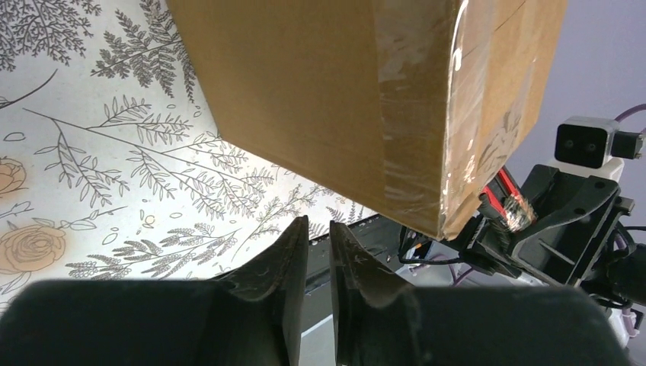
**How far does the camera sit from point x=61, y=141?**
About 6.3 in.

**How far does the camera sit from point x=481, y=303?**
About 1.3 in.

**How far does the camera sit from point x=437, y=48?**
About 3.3 in.

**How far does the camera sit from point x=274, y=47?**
About 5.0 in.

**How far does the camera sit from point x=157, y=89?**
About 7.2 in.

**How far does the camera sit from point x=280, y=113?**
About 5.9 in.

